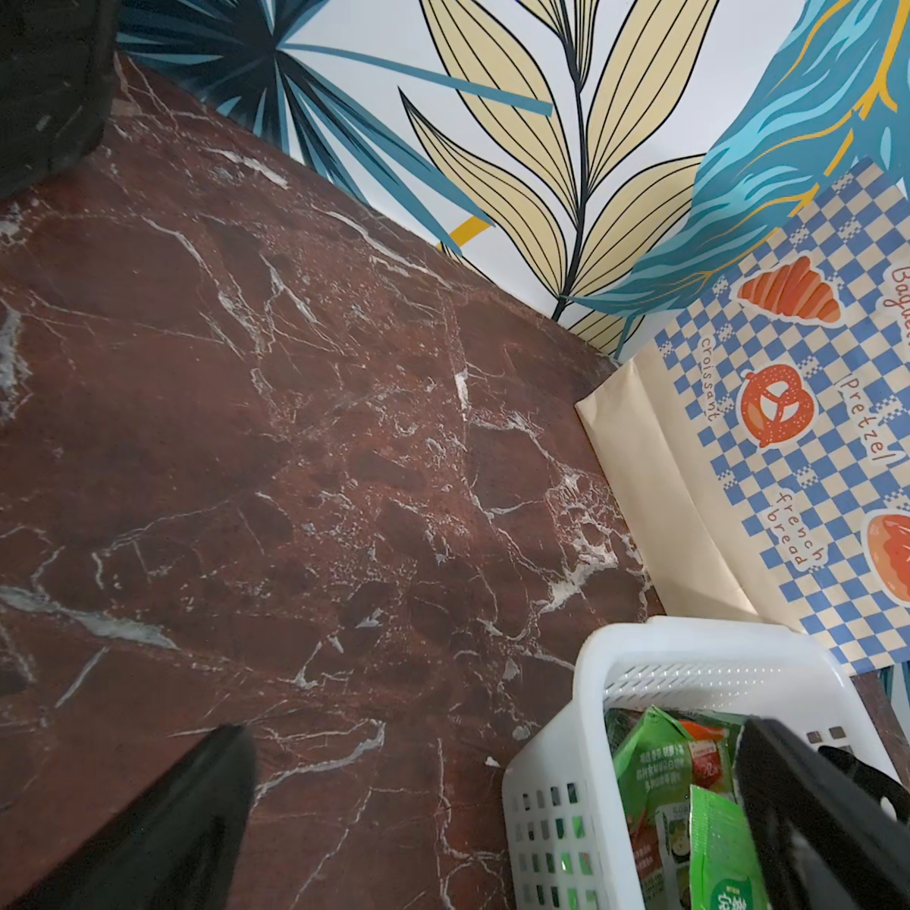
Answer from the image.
Q1. Which vertical edge of the picture, left or right, is nearest to the white perforated basket located at (747,668)?
A1. Right.

Q2. Should a person facing the camera turn right to look at the green packet located at (736,864)?
A2. No.

